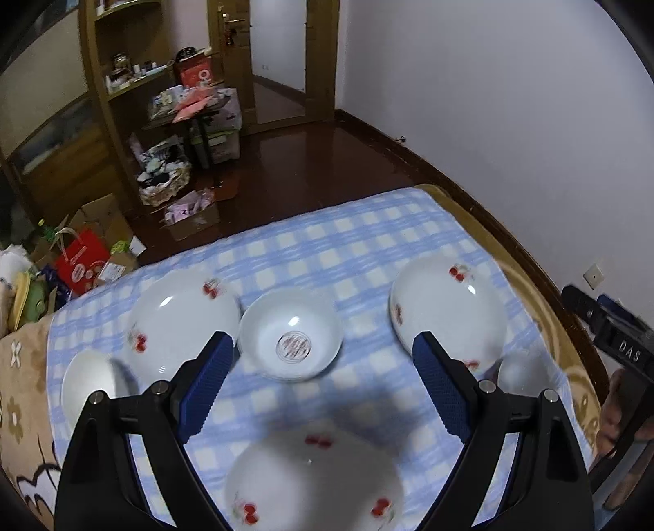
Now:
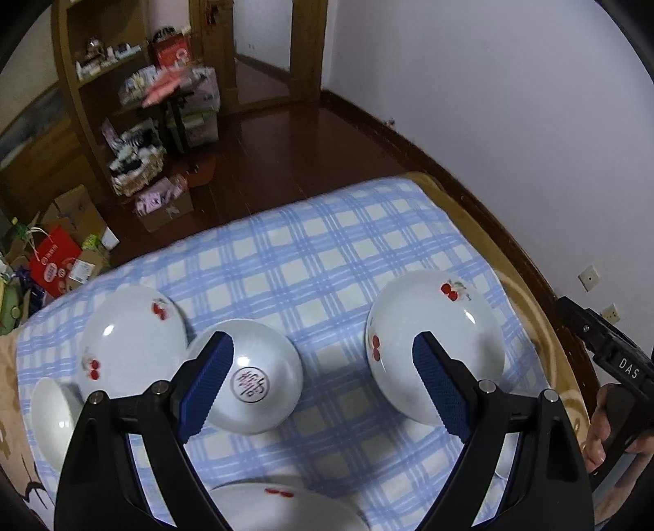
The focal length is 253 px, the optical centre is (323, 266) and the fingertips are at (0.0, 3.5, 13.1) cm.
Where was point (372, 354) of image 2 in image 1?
[396, 320]
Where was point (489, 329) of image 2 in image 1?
[492, 305]
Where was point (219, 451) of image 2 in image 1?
[265, 406]
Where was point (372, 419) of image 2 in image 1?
[398, 374]
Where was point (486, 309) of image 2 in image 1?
[489, 288]
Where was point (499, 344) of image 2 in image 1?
[502, 319]
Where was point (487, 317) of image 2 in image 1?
[490, 295]
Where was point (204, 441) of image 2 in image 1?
[251, 396]
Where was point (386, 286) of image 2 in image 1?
[403, 268]
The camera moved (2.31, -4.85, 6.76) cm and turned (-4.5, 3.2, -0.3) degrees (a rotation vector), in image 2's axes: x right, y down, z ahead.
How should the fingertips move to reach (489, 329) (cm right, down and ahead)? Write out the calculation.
In image 1: (492, 305)
Lens distortion: too large to triangulate
Depth ≈ 27.1 cm
Right of the camera ≈ 21.6 cm
Down from the camera ≈ 8.3 cm
Offset = (right, down, depth) − fingertips = (21.6, 8.3, 27.1) − (0.0, 3.5, 13.1) = (21.6, 4.8, 14.0) cm
Would the fingertips close on that exact spot? no
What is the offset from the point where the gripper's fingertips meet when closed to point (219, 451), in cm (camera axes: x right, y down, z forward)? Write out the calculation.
In image 1: (265, 406)
Lens distortion: too large to triangulate
Depth ≈ 18.3 cm
Right of the camera ≈ -10.3 cm
Down from the camera ≈ 18.4 cm
Offset = (right, down, depth) − fingertips = (-10.3, 18.4, 18.3) − (0.0, 3.5, 13.1) = (-10.3, 14.9, 5.2) cm
Would the fingertips close on that exact spot? no
